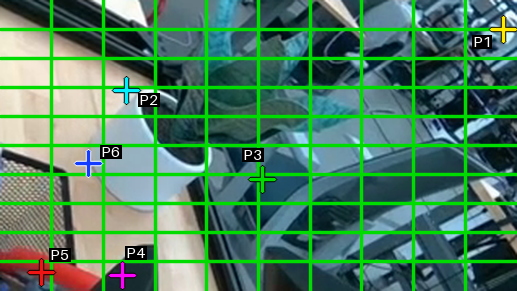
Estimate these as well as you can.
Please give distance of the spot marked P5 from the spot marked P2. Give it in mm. 421
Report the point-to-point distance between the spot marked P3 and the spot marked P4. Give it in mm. 1594
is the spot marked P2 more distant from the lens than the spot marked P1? No
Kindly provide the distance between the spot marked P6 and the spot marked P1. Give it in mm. 5202
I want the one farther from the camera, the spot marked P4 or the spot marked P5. spot marked P5
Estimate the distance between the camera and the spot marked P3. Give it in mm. 1675
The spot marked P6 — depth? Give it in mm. 471
